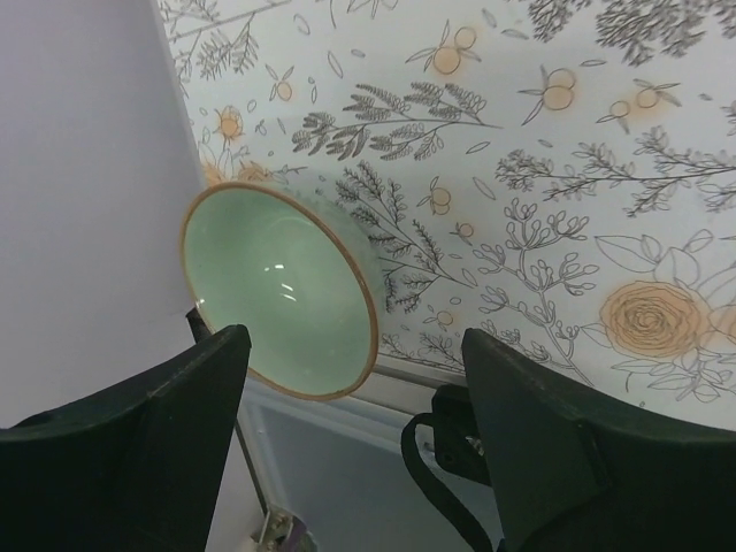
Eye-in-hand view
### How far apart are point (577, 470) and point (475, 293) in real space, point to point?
Estimated: 16.6 cm.

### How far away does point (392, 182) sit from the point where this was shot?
That's 22.8 cm.

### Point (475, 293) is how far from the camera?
Maybe 23.4 cm.

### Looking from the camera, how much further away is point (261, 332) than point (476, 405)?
It's 12.2 cm deeper.

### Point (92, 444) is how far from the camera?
Looks like 6.3 cm.

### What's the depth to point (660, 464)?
Approximately 5.2 cm.

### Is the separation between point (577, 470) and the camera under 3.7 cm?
No.

